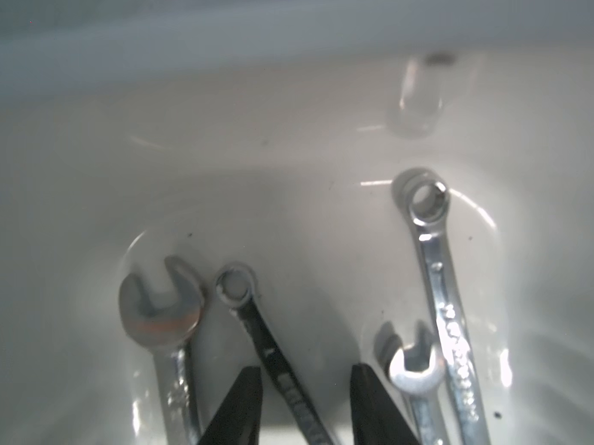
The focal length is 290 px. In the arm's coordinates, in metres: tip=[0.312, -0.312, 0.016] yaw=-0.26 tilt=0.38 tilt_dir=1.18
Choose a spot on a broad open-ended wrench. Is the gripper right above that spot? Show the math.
Broad open-ended wrench: pixel (159, 309)
Where the gripper would land: (306, 367)
Error right in the image: about -0.046 m
Error up in the image: about 0.020 m
Image right, in the arm's axes = (cos(yaw), sin(yaw)) = (cos(-0.26), sin(-0.26)) = (0.966, -0.257)
Image up, in the arm's axes = (-sin(yaw), cos(yaw)) = (0.257, 0.966)
Move = error right * image right + error up * image up = -0.046 * (0.966, -0.257) + 0.020 * (0.257, 0.966) = (-0.039, 0.031) m
Target = tip + move = (0.312, -0.312) + (-0.039, 0.031) = (0.273, -0.281) m
Length of the move = sqrt((-0.039)^2 + 0.031^2) = 0.050 m
Lined up (within 0.02 m)? 0.050 >= 0.02, so no
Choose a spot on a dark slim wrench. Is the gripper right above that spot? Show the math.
Dark slim wrench: pixel (260, 345)
Where the gripper would land: (306, 367)
Error right in the image: about -0.015 m
Error up in the image: about 0.009 m
Image right, in the arm's axes = (cos(yaw), sin(yaw)) = (cos(-0.26), sin(-0.26)) = (0.966, -0.257)
Image up, in the arm's axes = (-sin(yaw), cos(yaw)) = (0.257, 0.966)
Move = error right * image right + error up * image up = -0.015 * (0.966, -0.257) + 0.009 * (0.257, 0.966) = (-0.012, 0.013) m
Target = tip + move = (0.312, -0.312) + (-0.012, 0.013) = (0.300, -0.299) m
Length of the move = sqrt((-0.012)^2 + 0.013^2) = 0.018 m
Lined up (within 0.02 m)? 0.018 < 0.02, so yes
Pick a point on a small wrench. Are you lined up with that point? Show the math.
Small wrench: pixel (413, 370)
Where the gripper would land: (306, 367)
Error right in the image: about 0.035 m
Error up in the image: about -0.001 m
Image right, in the arm's axes = (cos(yaw), sin(yaw)) = (cos(-0.26), sin(-0.26)) = (0.966, -0.257)
Image up, in the arm's axes = (-sin(yaw), cos(yaw)) = (0.257, 0.966)
Move = error right * image right + error up * image up = 0.035 * (0.966, -0.257) + (-0.001) * (0.257, 0.966) = (0.034, -0.010) m
Target = tip + move = (0.312, -0.312) + (0.034, -0.010) = (0.346, -0.322) m
Length of the move = sqrt(0.034^2 + (-0.010)^2) = 0.035 m
Lined up (within 0.02 m)? 0.035 >= 0.02, so no
